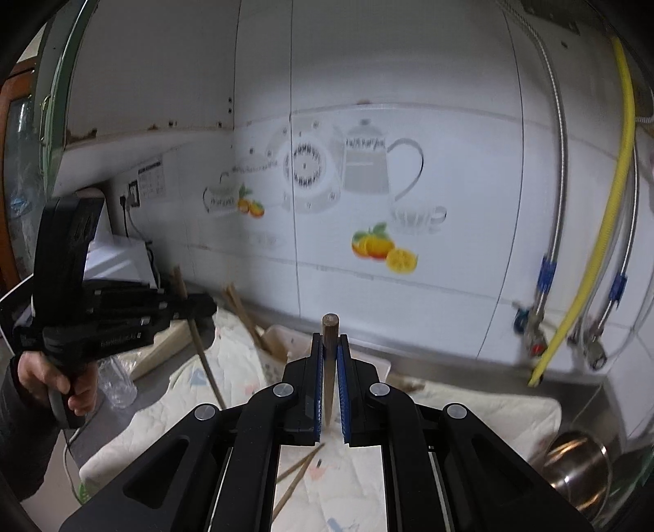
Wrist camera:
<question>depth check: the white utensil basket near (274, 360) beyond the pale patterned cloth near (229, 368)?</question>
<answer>No</answer>
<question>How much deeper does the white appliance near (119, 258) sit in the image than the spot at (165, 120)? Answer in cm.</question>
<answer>21.0</answer>
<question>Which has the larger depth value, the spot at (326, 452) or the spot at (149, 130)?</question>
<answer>spot at (326, 452)</answer>
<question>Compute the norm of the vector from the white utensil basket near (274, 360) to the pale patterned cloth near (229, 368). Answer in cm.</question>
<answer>20.6</answer>
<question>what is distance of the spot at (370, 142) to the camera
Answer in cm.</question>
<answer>29.7</answer>
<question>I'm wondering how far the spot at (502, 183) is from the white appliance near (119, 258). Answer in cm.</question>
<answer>76.4</answer>
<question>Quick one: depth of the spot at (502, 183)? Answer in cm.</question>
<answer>24.1</answer>
